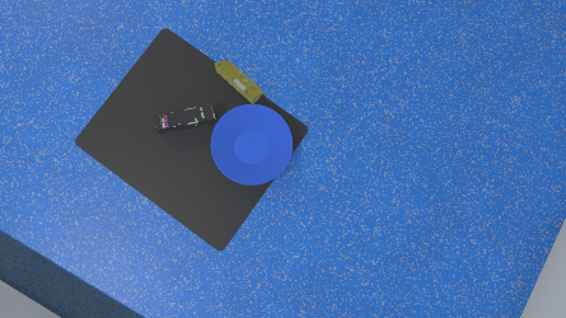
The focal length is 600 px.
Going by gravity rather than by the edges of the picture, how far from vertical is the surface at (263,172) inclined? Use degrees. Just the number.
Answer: 52
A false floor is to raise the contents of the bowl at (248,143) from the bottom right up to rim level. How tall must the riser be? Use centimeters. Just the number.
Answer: 2.5
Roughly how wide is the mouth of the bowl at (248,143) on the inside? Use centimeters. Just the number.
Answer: 11.4
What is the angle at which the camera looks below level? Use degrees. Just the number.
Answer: 83
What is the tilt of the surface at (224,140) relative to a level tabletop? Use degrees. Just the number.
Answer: 38
